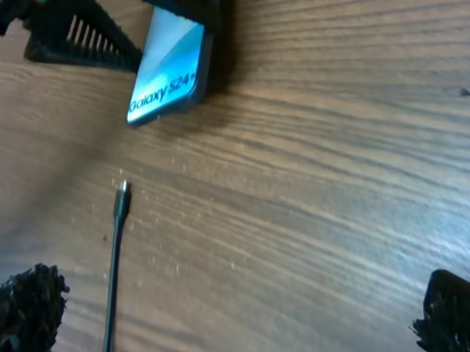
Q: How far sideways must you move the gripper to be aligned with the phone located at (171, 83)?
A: 0.049 m left
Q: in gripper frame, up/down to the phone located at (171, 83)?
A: 0.013 m up
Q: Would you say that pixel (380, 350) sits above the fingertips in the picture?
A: no
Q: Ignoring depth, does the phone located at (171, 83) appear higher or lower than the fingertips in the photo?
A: higher
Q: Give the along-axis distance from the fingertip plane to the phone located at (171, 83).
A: 0.160 m
